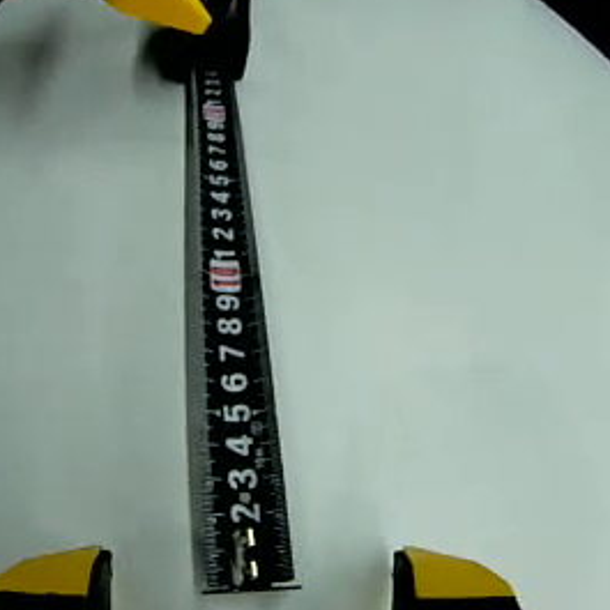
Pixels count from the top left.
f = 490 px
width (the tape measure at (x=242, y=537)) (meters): 0.025
